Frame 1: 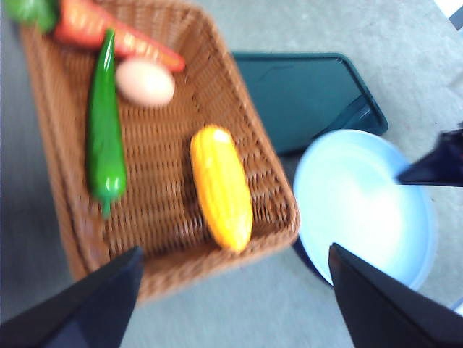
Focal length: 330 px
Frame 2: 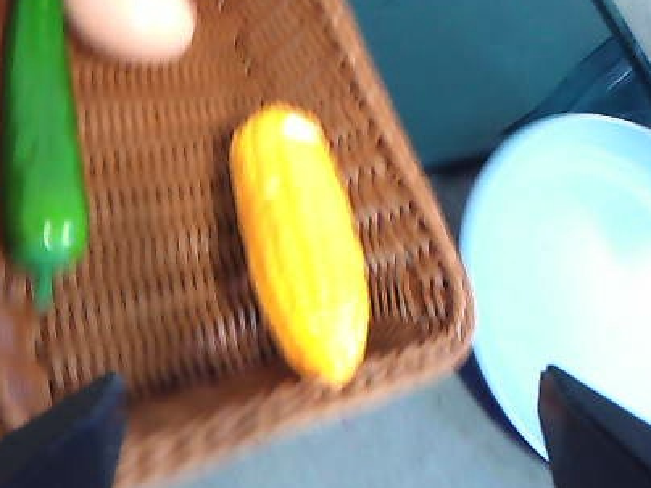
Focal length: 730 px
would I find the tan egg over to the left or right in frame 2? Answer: left
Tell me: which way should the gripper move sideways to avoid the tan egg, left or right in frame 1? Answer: right
